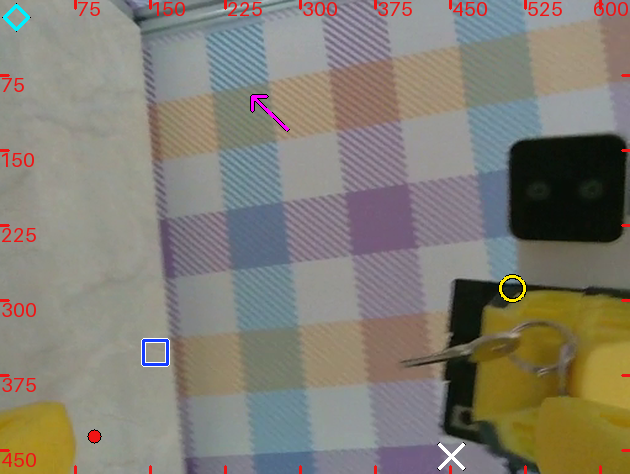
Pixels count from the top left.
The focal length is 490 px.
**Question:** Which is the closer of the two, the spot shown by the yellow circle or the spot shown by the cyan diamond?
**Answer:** the spot shown by the yellow circle

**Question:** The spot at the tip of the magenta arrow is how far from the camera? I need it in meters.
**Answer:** 0.698 metres

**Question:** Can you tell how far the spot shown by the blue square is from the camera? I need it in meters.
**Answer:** 0.594 metres

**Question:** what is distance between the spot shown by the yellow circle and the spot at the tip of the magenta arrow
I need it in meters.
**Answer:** 0.585 metres

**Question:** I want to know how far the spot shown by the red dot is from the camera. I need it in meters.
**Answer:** 0.453 metres

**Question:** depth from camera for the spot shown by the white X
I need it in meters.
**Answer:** 0.638 metres

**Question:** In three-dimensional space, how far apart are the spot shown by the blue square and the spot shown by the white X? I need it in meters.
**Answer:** 0.407 metres

